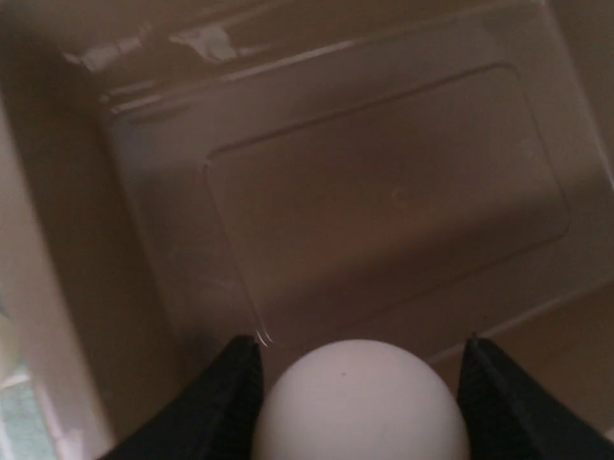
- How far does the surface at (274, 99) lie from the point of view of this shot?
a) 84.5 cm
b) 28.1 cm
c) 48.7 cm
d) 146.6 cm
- b
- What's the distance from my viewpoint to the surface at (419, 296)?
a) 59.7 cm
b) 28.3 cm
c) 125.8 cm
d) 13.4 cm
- b
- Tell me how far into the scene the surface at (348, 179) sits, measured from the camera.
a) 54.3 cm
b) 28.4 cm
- b
